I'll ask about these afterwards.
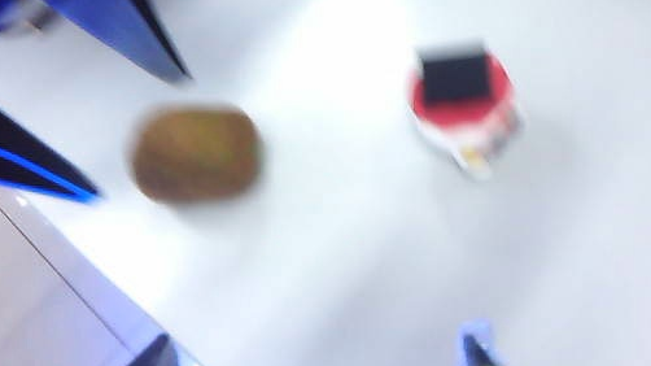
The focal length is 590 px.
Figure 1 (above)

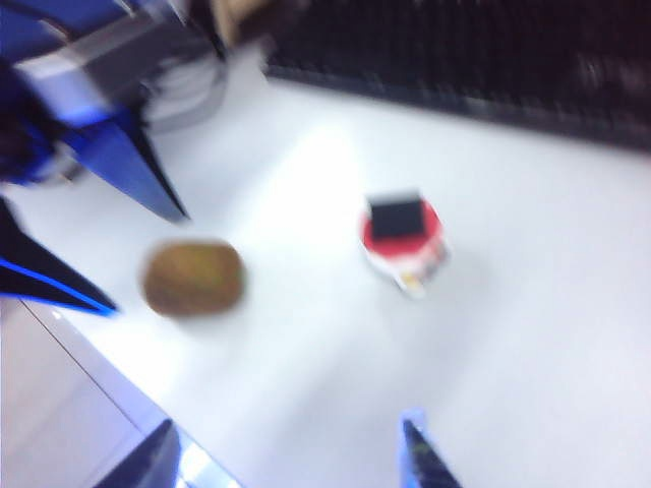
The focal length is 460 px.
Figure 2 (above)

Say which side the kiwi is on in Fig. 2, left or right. left
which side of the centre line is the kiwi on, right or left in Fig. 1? left
